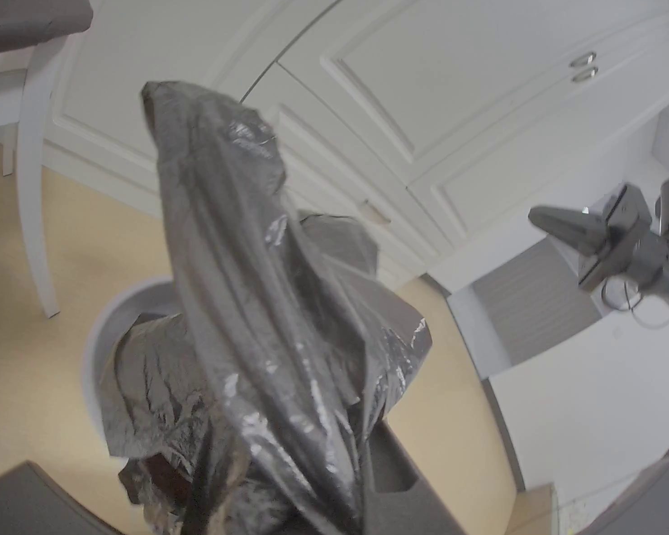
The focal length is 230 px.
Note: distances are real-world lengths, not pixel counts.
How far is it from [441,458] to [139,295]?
118.1 centimetres

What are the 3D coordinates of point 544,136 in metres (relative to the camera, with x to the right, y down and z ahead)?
(0.567, -0.372, 0.447)

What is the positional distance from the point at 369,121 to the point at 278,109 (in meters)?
0.172

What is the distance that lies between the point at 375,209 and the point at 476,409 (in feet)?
5.557

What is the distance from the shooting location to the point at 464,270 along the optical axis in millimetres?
1989

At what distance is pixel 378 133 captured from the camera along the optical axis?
438 millimetres

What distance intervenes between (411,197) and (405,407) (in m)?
0.776

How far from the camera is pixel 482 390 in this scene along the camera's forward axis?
5.560ft

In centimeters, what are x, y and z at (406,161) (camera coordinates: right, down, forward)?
(16.1, -24.5, 49.6)

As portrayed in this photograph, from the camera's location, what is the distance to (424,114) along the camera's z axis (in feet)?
1.348

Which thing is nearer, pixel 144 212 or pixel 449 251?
pixel 144 212

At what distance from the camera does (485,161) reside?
51.0 centimetres

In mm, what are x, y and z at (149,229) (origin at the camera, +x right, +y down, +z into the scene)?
(-437, -96, 473)

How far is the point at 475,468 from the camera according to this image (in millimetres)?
891

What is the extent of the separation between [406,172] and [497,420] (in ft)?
7.193

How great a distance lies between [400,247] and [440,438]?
900 millimetres

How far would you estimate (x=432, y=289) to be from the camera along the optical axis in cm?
214.3

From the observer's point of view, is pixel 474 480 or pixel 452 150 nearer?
pixel 452 150

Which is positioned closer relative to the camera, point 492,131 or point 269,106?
point 269,106

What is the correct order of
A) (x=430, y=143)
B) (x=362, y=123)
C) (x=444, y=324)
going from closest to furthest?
(x=362, y=123), (x=430, y=143), (x=444, y=324)

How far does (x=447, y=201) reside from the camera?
23.97 inches

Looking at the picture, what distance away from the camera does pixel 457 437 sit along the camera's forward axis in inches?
37.36

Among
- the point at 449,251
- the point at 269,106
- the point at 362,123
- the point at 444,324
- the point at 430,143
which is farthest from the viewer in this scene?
the point at 444,324
